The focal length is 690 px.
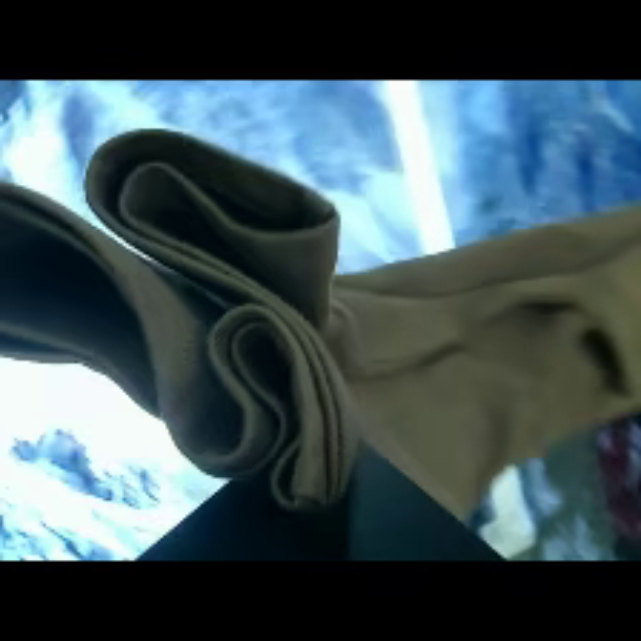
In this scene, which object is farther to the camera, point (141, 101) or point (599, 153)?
point (599, 153)

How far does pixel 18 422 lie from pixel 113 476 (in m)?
0.052

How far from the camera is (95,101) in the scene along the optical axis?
373mm

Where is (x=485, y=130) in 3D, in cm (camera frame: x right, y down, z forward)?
(14.0, -15.3, 51.9)

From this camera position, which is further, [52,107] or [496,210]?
[496,210]

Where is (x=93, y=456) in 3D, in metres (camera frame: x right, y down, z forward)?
(-0.102, 0.061, 0.339)

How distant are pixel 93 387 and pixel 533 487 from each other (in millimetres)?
306

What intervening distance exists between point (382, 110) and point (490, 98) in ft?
0.358

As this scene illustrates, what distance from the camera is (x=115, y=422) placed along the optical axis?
0.347 m

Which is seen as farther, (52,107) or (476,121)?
(476,121)

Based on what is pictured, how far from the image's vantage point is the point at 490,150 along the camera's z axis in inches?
20.39

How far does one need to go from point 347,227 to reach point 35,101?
0.638 ft

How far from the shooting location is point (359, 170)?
453 mm

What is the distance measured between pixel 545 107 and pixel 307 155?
0.790 feet

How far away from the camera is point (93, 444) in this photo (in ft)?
1.115

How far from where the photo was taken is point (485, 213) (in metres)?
0.504

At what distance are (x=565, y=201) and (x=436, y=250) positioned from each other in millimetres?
148

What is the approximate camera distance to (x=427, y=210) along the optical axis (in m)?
0.477

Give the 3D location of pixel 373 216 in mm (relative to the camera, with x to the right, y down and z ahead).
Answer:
(48, -76, 452)

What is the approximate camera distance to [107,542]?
0.334 m

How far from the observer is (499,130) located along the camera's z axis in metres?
0.526
